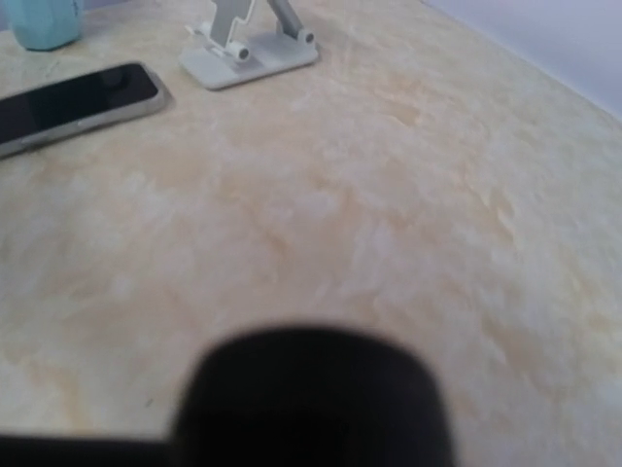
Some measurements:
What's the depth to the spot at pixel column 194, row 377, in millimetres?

around 209 mm

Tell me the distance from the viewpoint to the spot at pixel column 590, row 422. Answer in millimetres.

around 200 mm

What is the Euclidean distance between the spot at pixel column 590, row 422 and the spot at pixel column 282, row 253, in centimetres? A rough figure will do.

around 17 cm

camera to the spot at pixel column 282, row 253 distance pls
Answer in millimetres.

around 263 mm

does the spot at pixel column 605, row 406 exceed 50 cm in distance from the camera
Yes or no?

no

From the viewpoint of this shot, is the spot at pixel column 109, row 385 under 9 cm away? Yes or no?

no

